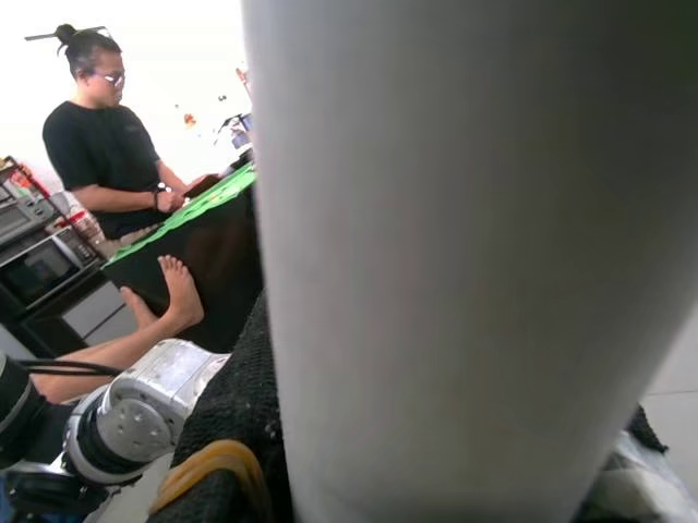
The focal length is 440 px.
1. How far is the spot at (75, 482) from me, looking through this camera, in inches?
12.4 in
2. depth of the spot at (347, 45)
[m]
0.043 m
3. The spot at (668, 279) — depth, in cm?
4.7 cm
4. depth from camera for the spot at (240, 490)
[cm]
6.1 cm
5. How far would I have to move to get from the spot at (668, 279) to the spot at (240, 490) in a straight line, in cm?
6.0 cm
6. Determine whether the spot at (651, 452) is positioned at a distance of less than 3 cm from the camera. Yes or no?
no
